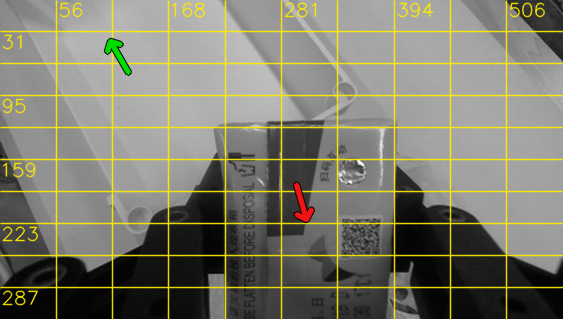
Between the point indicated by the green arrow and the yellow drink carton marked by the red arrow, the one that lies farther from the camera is the point indicated by the green arrow.
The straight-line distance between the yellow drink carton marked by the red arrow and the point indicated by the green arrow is 333 millimetres.
